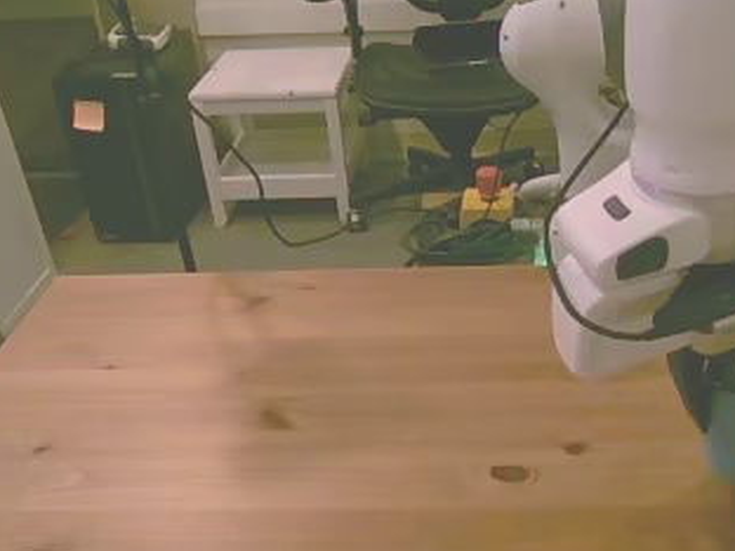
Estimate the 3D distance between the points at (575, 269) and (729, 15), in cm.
17.0
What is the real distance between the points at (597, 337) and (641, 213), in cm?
8.3
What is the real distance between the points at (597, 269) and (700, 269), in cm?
7.1
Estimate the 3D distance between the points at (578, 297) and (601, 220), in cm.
4.7
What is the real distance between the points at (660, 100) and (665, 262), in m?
0.093
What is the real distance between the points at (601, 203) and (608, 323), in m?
0.072
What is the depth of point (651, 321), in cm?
56.5
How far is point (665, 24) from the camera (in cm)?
44.4
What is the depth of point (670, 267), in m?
0.520
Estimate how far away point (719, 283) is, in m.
0.566
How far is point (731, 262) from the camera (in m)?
0.538
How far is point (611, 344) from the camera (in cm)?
56.5
